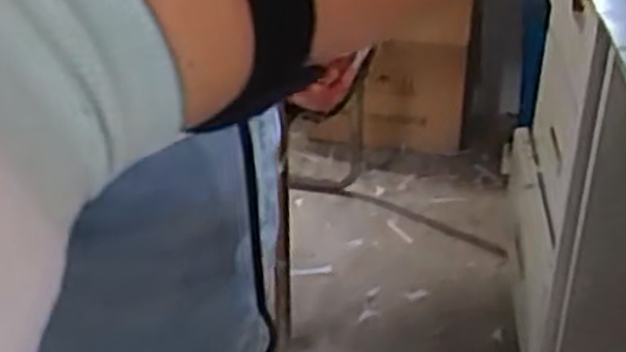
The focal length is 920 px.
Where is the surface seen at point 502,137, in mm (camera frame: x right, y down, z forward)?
(438, -89, 2106)

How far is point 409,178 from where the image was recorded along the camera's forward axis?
6.590 ft

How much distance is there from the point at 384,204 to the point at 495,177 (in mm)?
282

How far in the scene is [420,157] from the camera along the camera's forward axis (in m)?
2.05

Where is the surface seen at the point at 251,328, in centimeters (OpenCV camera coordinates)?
(-3.4, 8.4, 50.6)

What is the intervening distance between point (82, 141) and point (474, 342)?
1.39 metres

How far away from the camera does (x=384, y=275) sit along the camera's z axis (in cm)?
170.0

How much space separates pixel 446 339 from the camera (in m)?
1.54

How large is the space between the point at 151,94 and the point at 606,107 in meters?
0.72

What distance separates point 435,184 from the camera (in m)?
2.01

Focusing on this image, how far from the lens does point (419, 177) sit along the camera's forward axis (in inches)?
79.52

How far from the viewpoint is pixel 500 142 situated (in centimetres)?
207.6

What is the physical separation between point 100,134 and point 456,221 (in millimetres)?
1801

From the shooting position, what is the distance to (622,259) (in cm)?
81.3

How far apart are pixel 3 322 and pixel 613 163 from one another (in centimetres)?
77.9

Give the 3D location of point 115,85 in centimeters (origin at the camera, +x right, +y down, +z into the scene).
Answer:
(-4.3, -2.0, 20.4)

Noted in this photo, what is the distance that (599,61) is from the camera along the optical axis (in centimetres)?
86.0
